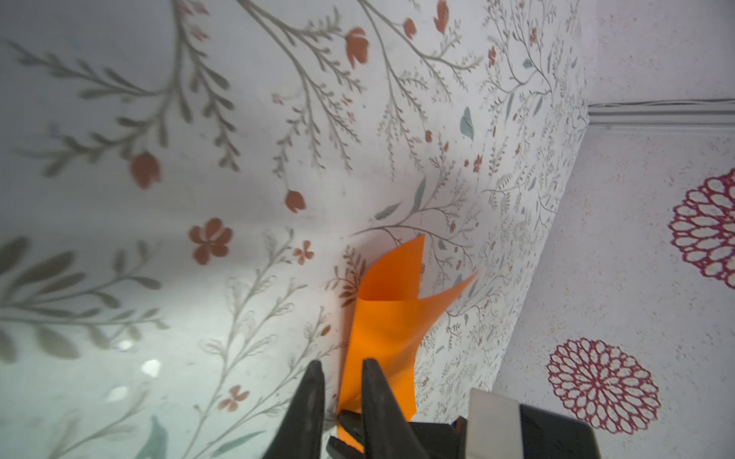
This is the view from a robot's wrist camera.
<question>Estimate the camera's range to the orange paper at (382, 329).</question>
<answer>~0.172 metres</answer>
<question>Pixel (299, 371) — depth?</question>
<answer>~0.155 metres</answer>
<question>Please determine whether pixel (334, 269) is closer to the camera than pixel (71, 399). (yes/no)</question>
<answer>No</answer>
<question>Estimate how far from the lens pixel (185, 302) is.</question>
<answer>~0.101 metres</answer>
<question>Relative to pixel (370, 159), how far back does pixel (557, 254) sit?</question>
<answer>~0.475 metres</answer>
<question>Give the depth of pixel (500, 146) relative to the camera.</question>
<answer>~0.270 metres</answer>
